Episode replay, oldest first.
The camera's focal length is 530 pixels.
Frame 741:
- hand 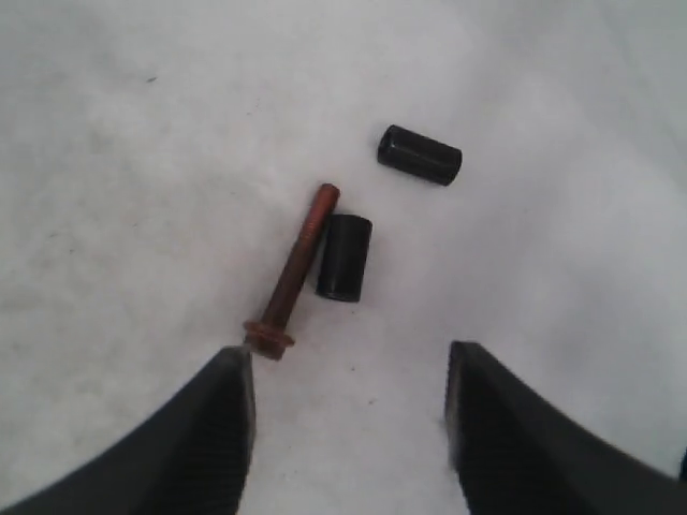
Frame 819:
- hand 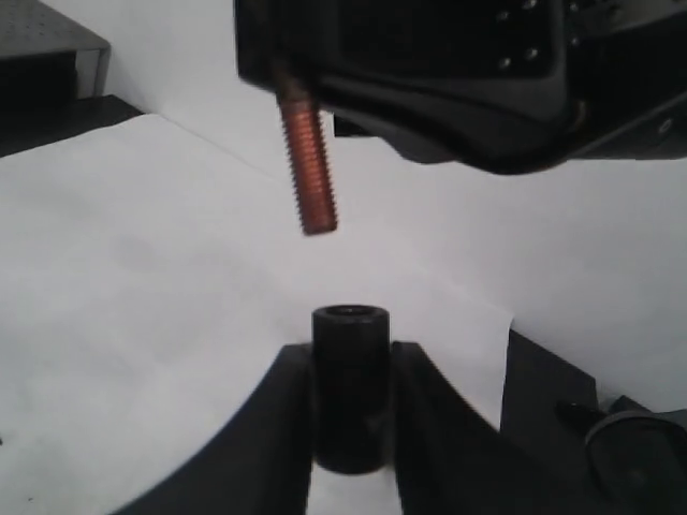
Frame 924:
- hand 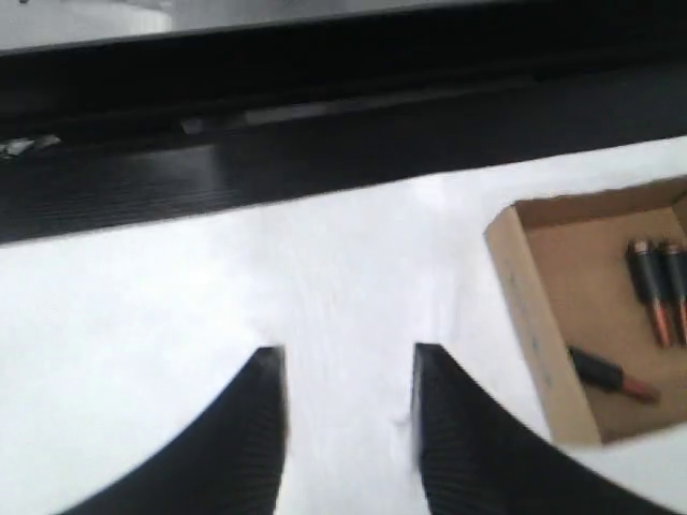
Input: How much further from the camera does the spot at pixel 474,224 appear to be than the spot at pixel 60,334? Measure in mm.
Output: 51 millimeters
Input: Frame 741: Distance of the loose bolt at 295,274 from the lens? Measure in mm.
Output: 194 millimeters
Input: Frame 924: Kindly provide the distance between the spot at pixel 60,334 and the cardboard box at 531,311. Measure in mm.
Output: 297 millimeters
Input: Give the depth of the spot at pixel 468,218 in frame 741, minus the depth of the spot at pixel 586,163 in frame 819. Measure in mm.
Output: -361 millimeters
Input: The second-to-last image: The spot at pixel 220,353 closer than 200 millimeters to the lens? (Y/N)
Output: N
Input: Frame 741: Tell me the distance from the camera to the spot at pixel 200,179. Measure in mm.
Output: 189 millimeters
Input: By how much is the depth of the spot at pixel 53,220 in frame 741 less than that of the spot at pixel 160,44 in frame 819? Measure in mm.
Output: 542 millimeters
